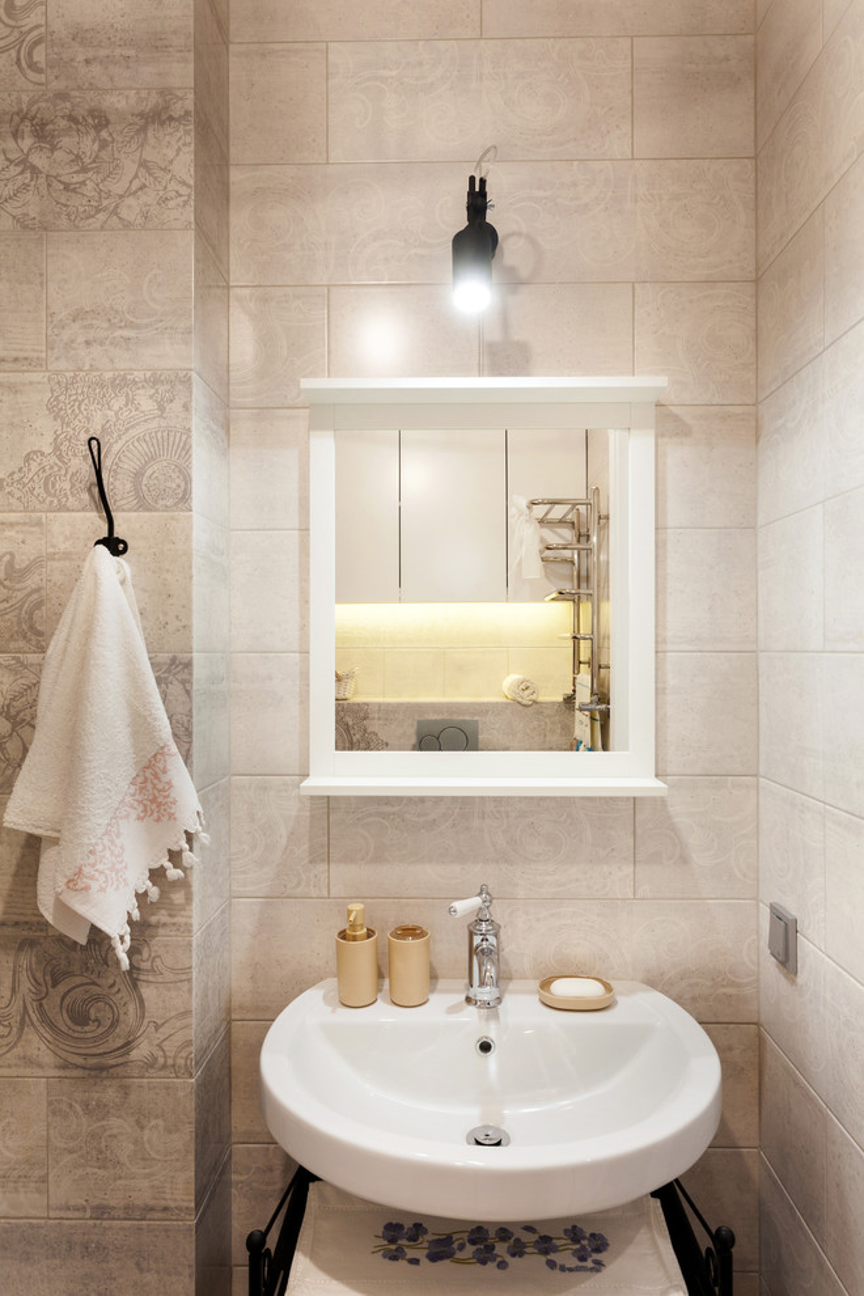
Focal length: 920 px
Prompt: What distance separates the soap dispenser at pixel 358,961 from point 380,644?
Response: 0.48m

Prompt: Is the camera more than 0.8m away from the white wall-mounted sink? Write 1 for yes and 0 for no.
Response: 1

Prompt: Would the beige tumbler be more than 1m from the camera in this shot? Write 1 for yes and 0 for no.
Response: 1

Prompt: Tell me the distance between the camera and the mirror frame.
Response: 1.46m

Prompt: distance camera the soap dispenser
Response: 1.38m

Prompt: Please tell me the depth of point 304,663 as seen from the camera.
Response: 1.48m

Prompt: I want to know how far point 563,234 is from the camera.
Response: 1.46m

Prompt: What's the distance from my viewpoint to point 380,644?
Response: 1.45m

